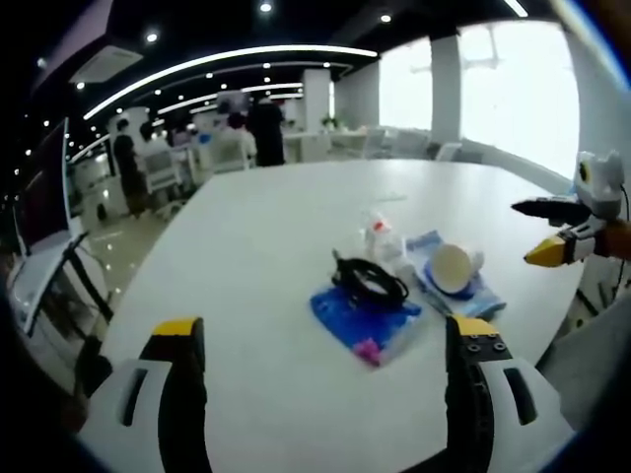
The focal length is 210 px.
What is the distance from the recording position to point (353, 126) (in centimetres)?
534.7

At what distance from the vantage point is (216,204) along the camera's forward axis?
2.053 feet

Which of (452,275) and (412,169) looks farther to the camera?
(412,169)

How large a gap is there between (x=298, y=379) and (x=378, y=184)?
68.7cm

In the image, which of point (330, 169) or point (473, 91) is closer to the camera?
point (330, 169)

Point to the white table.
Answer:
(267, 207)

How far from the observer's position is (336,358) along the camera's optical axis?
20.7cm

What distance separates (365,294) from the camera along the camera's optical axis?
0.239 meters

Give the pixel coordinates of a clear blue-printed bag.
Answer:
(473,300)

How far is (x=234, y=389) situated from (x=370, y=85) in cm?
548.4

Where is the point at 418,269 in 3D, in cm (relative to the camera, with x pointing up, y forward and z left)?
(-6.4, 32.0, -15.8)

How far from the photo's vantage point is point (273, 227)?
480 millimetres

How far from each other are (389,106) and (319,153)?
206.8 cm

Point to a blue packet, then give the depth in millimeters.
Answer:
(359, 321), 237 millimeters

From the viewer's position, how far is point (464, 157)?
7.375 feet

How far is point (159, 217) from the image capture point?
2392mm

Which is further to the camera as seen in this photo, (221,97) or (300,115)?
(300,115)

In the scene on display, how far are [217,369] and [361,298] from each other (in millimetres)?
197

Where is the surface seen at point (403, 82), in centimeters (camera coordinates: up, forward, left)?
(280.2, 301.4, -150.6)

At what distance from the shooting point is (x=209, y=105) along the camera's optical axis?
4.756m

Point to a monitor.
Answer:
(48, 187)

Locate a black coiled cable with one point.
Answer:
(369, 281)

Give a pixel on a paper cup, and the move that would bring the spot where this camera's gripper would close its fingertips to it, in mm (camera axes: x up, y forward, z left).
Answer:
(454, 267), offset (-1, 126, -185)
